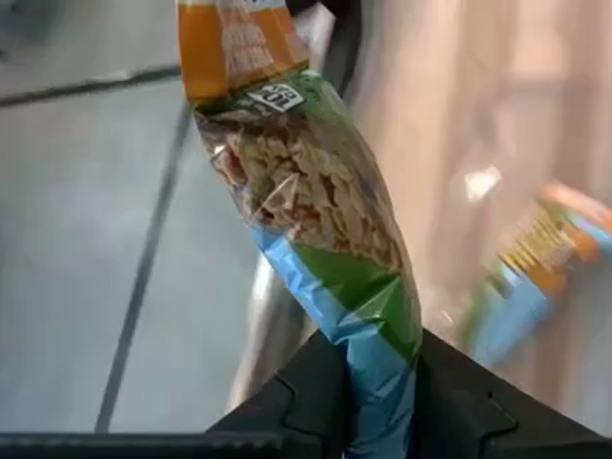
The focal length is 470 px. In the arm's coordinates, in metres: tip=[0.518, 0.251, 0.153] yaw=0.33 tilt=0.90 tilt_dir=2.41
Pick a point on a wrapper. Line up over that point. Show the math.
Wrapper: at (367, 380)
Where the gripper would land: (377, 344)
Offset right in the image: about 0.009 m (as if seen from straight overhead; perspective puts the point's pixel left of the landing spot)
Offset up in the image: about -0.013 m
Image right, in the arm's axes = (cos(yaw), sin(yaw)) = (cos(0.33), sin(0.33)) = (0.946, 0.324)
Image up, in the arm's axes = (-sin(yaw), cos(yaw)) = (-0.324, 0.946)
Move = offset right * image right + offset up * image up = 0.009 * (0.946, 0.324) + (-0.013) * (-0.324, 0.946) = (0.013, -0.009) m
New position = tip + move = (0.518, 0.251) + (0.013, -0.009) = (0.531, 0.242) m
Distance to move = sqrt(0.013^2 + (-0.009)^2) = 0.016 m
Lined up before moving (within 0.02 m)? 0.016 < 0.02, so yes
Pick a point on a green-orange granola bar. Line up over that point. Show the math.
Green-orange granola bar: at (304, 189)
Where the gripper would land: (377, 344)
Offset right in the image: about 0.007 m (as if seen from straight overhead; perspective puts the point's pixel left of the landing spot)
Offset up in the image: about 0.019 m
Image right, in the arm's axes = (cos(yaw), sin(yaw)) = (cos(0.33), sin(0.33)) = (0.946, 0.324)
Image up, in the arm's axes = (-sin(yaw), cos(yaw)) = (-0.324, 0.946)
Move = offset right * image right + offset up * image up = 0.007 * (0.946, 0.324) + 0.019 * (-0.324, 0.946) = (0.000, 0.020) m
New position = tip + move = (0.518, 0.251) + (0.000, 0.020) = (0.518, 0.271) m
Distance to move = sqrt(0.000^2 + 0.020^2) = 0.02000 m
Lined up before moving (within 0.02 m)? 0.02000 >= 0.02, so no
